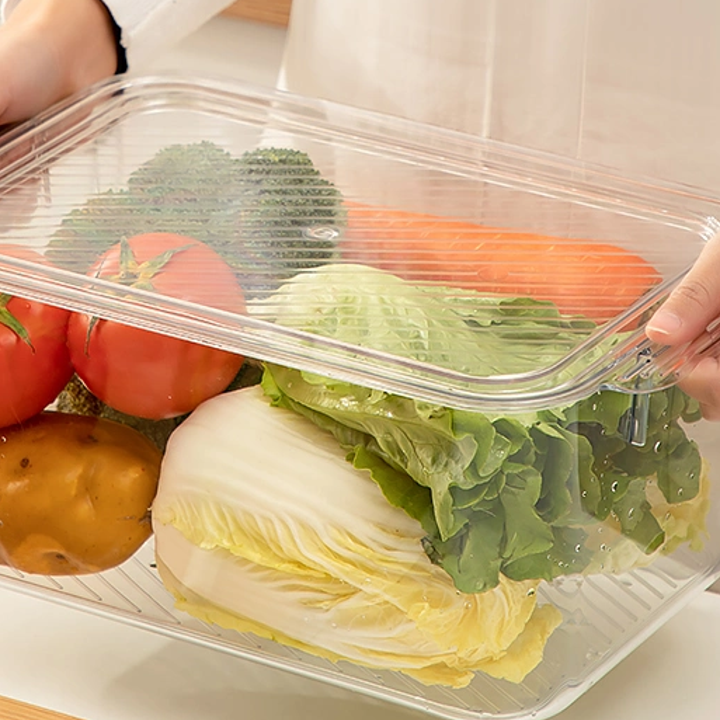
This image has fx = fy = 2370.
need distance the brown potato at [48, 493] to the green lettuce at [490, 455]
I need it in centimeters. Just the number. 18.8
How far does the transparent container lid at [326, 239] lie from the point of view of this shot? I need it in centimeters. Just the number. 97.3
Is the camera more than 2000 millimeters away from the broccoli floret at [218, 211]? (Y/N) N
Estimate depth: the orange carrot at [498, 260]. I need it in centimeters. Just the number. 95.9
